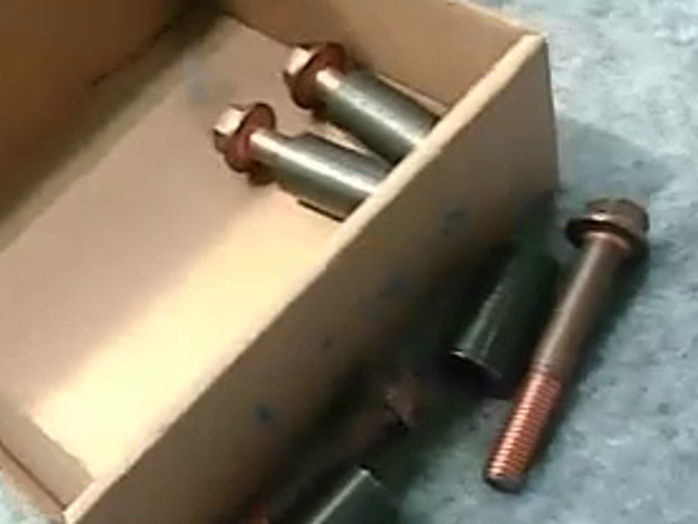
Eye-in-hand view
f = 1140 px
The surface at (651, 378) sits 0.271 metres from the camera.
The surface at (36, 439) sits 0.299 metres from the camera.
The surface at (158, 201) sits 0.339 metres from the camera.
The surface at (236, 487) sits 0.266 metres from the camera.
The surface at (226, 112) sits 0.327 metres from the camera.
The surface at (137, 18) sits 0.372 metres from the camera.
